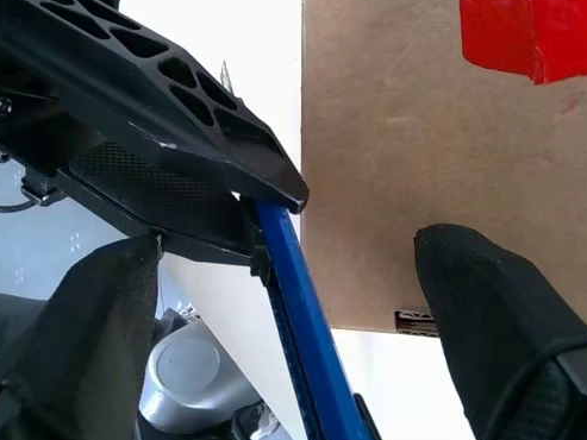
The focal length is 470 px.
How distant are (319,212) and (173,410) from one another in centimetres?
33.3

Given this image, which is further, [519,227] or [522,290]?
[519,227]

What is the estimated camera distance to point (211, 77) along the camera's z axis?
107 mm

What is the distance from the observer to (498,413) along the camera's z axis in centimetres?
7.0

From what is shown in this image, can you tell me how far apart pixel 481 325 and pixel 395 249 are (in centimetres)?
4.2

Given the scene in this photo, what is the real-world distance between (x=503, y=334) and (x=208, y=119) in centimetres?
6.7

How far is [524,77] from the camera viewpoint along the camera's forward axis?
4.06 inches

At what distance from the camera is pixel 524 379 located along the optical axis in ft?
0.213

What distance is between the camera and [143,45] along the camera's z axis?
98 millimetres

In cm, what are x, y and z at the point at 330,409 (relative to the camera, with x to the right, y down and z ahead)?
(0.6, 3.0, 7.5)

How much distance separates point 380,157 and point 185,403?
34.2 cm

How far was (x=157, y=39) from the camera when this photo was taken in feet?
0.324

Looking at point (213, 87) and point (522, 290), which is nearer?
point (522, 290)

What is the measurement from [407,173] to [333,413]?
0.203 feet

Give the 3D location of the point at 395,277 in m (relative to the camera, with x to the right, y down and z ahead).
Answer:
(0.025, 0.014, 0.115)

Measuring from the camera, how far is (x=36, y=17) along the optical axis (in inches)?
3.52

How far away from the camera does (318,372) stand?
0.079 meters

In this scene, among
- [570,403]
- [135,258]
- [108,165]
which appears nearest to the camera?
[570,403]

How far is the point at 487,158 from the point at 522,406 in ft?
0.190

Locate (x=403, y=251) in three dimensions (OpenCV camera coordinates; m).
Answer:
(0.026, 0.007, 0.115)

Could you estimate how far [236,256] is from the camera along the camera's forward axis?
4.33 inches

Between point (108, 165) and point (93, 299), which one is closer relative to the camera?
point (93, 299)

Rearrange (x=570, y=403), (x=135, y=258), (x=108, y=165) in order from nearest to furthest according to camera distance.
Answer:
(x=570, y=403) → (x=135, y=258) → (x=108, y=165)
